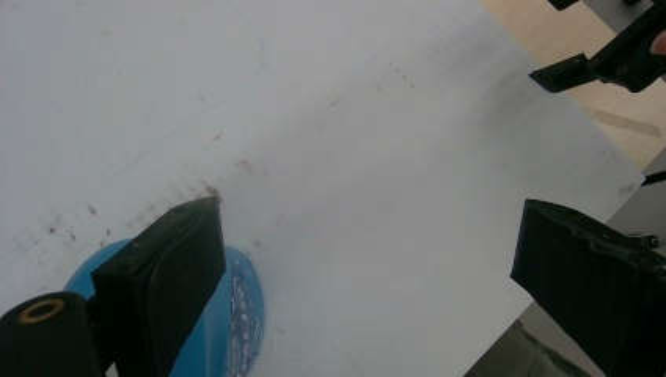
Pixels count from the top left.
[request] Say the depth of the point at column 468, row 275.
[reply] 28.2 cm
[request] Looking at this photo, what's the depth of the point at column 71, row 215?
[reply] 26.5 cm
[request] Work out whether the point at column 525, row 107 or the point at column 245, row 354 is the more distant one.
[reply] the point at column 525, row 107
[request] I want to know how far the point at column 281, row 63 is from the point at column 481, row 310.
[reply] 27.1 cm
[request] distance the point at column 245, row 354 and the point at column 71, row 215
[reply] 17.3 cm
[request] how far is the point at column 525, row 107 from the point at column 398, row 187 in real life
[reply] 14.8 cm
